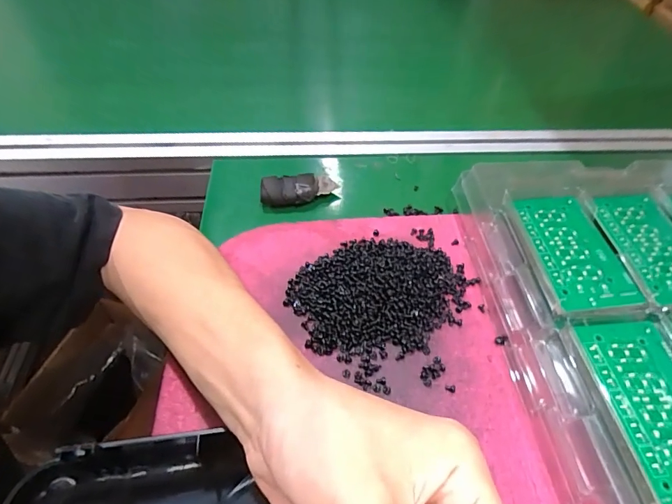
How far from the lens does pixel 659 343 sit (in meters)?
0.256

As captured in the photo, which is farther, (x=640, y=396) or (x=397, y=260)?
(x=397, y=260)

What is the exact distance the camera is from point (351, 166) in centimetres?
42.6

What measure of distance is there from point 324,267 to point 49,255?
181mm

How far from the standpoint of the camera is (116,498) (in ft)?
0.713

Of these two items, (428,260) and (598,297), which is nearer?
(598,297)

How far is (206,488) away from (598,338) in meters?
0.251

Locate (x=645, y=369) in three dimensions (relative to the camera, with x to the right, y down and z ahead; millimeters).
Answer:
(191, 72, 244)

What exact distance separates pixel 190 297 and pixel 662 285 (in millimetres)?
319

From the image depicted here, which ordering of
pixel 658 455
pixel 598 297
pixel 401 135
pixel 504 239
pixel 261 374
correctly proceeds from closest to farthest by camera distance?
pixel 261 374 < pixel 658 455 < pixel 598 297 < pixel 504 239 < pixel 401 135

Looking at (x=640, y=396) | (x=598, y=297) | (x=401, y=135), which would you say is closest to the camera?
(x=640, y=396)

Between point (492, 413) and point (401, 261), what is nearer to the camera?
point (492, 413)

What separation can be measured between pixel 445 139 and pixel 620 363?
0.299m

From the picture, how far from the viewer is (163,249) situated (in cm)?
26.7

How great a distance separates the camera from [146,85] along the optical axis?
68.49 inches

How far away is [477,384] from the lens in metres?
0.274

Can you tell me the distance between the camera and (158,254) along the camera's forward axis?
26.7cm

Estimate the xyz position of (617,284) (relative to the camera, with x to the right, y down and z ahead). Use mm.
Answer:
(196, 23, 277)

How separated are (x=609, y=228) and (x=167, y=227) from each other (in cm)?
33.5

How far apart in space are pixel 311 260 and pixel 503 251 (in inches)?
5.91

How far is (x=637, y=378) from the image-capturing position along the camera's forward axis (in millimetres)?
240

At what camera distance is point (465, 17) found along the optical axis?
1.015 meters

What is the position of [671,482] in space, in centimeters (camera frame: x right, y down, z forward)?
(17.3, 11.9, 20.4)
